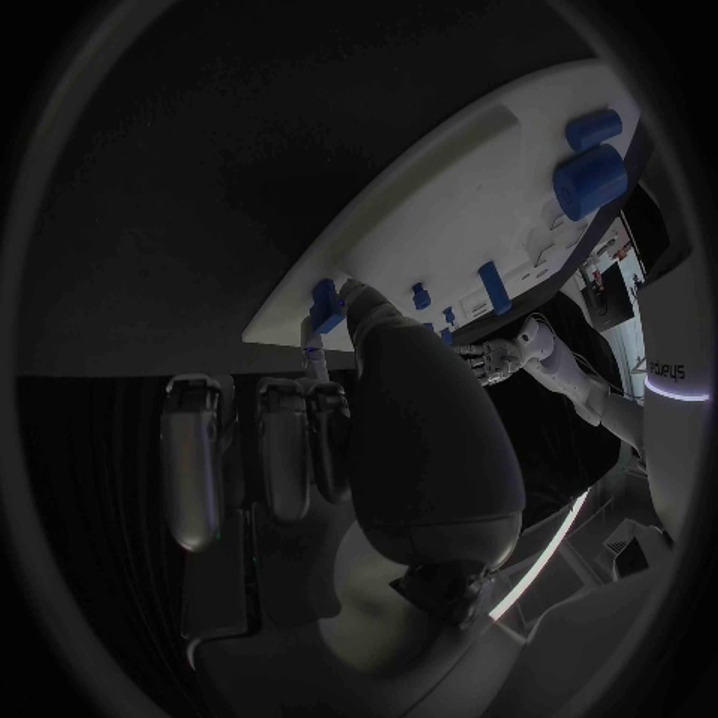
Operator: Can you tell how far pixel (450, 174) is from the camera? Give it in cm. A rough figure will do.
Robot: 7cm
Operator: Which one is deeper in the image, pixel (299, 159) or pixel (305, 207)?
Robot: pixel (305, 207)
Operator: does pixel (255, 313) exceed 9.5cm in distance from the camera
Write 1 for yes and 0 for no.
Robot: 1
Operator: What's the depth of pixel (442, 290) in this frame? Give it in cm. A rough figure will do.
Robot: 17cm
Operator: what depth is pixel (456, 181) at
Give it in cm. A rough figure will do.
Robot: 7cm
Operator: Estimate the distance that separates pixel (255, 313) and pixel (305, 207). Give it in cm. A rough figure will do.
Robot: 9cm
